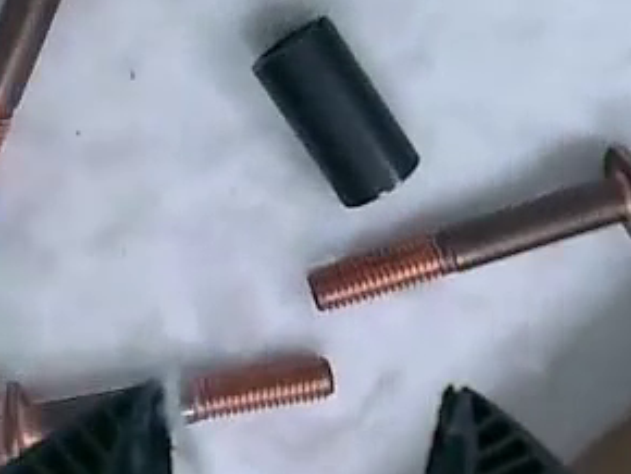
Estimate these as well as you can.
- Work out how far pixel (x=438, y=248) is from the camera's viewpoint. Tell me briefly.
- 20.5 cm or so.
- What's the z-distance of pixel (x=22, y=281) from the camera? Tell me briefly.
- Estimated at 20.7 cm.
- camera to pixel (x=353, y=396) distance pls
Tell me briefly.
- About 22.2 cm.
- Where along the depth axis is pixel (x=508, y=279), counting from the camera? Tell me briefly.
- It's 22.0 cm away.
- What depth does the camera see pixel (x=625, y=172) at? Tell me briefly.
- Depth: 20.5 cm.
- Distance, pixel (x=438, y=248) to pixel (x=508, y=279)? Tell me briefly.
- Estimated: 2.4 cm.
